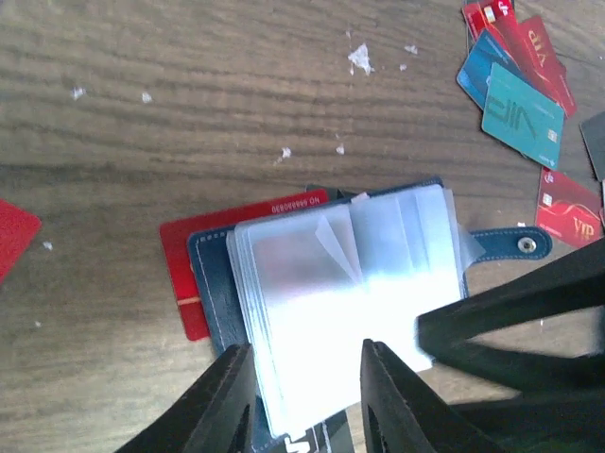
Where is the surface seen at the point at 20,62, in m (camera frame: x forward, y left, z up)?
(0.142, 0.110, 0.065)

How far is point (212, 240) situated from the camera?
6.41 inches

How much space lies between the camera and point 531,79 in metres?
0.28

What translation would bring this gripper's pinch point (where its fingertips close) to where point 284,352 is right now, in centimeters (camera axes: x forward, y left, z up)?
(7.0, 1.1, -2.0)

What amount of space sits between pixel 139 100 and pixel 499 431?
0.17 meters

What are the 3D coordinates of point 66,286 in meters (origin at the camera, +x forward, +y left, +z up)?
(0.143, 0.094, -0.022)

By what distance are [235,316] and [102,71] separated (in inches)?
4.66

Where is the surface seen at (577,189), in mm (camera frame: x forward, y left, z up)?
(304, -225, 34)

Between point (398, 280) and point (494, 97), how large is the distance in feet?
0.53

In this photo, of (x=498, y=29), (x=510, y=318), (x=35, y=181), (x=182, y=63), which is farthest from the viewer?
(x=498, y=29)

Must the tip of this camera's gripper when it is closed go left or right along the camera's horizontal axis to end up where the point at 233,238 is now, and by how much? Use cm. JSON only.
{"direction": "left", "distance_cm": 3.2}

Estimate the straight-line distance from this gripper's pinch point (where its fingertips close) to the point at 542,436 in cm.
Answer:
5.2

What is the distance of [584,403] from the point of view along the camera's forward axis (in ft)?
0.25

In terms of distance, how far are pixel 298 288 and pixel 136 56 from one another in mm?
125

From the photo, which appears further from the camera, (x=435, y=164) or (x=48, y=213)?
(x=435, y=164)

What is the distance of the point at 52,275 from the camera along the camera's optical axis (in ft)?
0.46

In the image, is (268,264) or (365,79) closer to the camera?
(268,264)

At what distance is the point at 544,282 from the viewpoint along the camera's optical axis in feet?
0.36

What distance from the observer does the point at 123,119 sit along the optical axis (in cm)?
15.6

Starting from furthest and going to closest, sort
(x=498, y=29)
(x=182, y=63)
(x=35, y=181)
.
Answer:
1. (x=498, y=29)
2. (x=182, y=63)
3. (x=35, y=181)

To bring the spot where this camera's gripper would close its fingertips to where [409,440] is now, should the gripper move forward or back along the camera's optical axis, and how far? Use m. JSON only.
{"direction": "back", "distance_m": 0.037}

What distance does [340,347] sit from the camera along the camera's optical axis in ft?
0.59

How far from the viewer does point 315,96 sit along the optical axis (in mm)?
199

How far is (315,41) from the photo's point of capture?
202 millimetres

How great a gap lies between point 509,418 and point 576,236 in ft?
0.93

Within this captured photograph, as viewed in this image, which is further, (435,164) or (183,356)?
(435,164)

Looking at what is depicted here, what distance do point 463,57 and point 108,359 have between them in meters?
0.28
